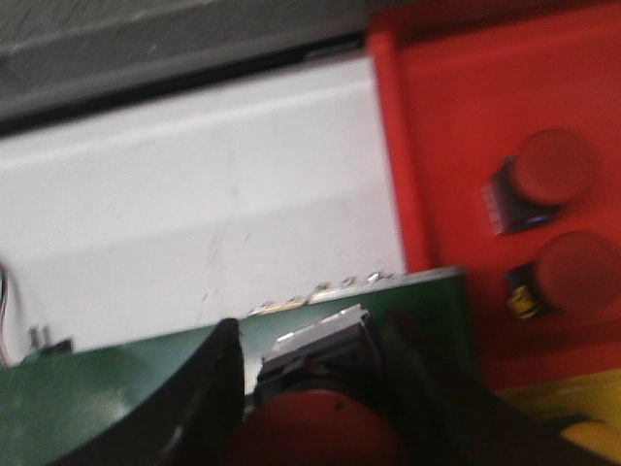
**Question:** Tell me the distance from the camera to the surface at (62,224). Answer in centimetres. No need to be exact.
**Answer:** around 35 cm

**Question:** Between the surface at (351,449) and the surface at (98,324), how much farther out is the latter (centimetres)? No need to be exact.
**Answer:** around 25 cm

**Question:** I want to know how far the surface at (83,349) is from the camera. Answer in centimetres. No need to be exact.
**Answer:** around 33 cm

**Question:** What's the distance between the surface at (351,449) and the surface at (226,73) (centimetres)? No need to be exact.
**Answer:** around 32 cm

